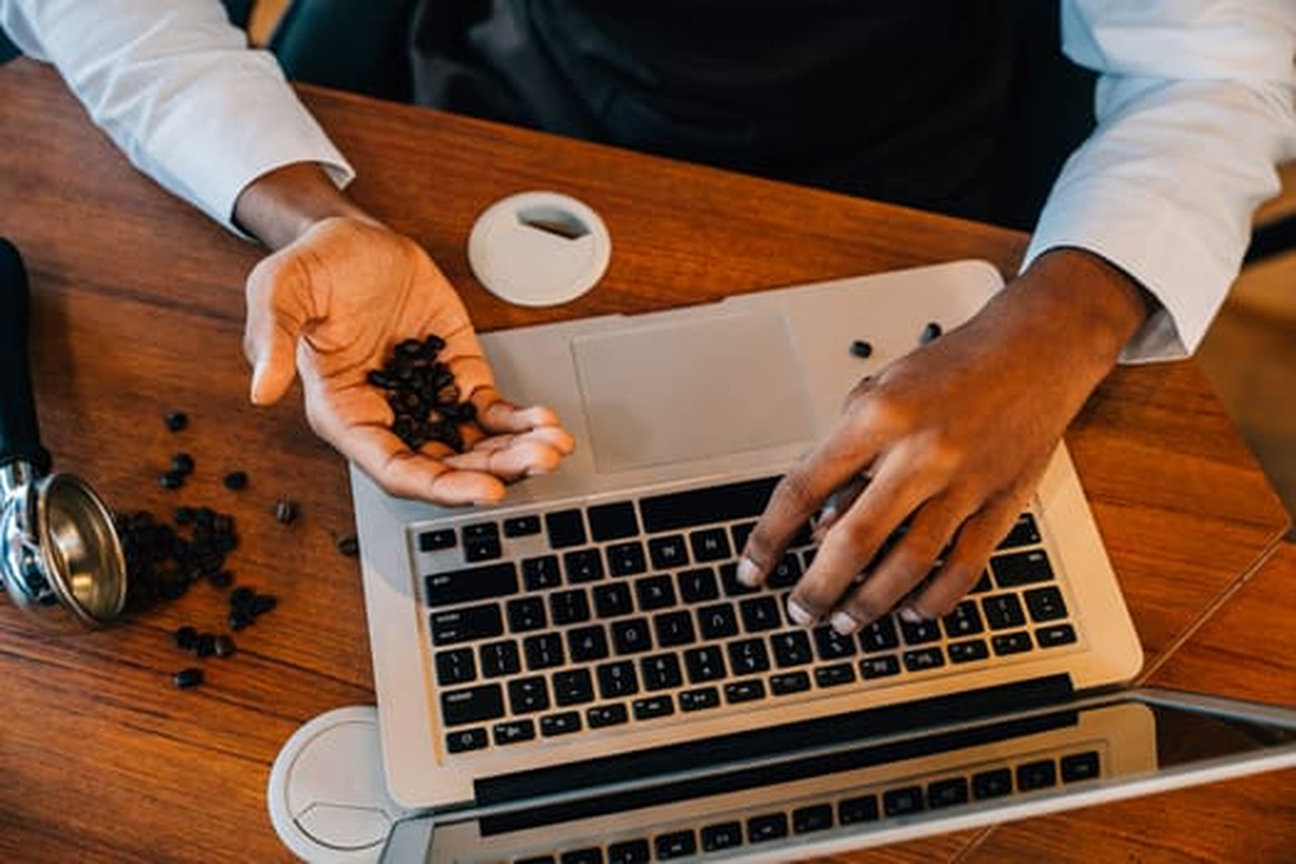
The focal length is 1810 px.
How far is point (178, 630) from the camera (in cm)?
77.9
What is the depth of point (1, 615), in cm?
78.8
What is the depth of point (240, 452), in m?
0.814
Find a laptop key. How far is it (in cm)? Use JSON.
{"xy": [707, 504], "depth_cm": 79.5}
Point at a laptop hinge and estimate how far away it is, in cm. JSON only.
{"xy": [778, 749], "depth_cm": 75.4}
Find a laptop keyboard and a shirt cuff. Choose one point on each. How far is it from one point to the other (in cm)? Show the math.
Laptop keyboard: pixel (677, 620), depth ≈ 77.4 cm
Shirt cuff: pixel (233, 137), depth ≈ 85.6 cm
Gap in the image plane ≈ 30.4 cm
Depth gap = 85.6 - 77.4 = 8.2 cm
Distance = √(gap in the image plane² + depth gap²) = √(30.4² + 8.2²) = 31.5 cm
